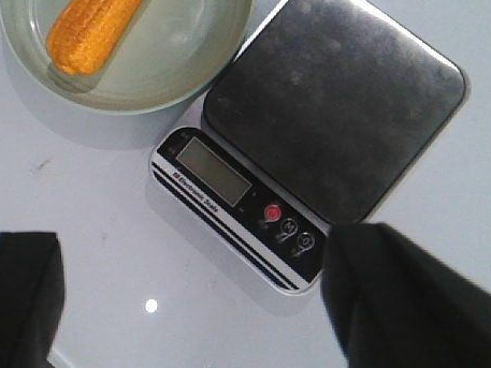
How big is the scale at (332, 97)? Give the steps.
True size ≈ 19.3 cm
Opposite edges: (219, 234), (395, 21)
Size in pixels = √((395 - 219)² + (234 - 21)²) = 276 px
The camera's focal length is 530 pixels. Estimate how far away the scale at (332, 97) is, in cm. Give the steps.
Distance = focal length × true size / size in pixels = 530 × 19.3 / 276 = 37.1 cm
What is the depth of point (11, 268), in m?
0.099
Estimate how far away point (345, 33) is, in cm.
37.3
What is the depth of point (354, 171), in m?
0.357
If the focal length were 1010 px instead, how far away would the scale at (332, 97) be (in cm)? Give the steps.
Distance = focal length × true size / size in pixels = 1010 × 19.3 / 276 = 70.6 cm
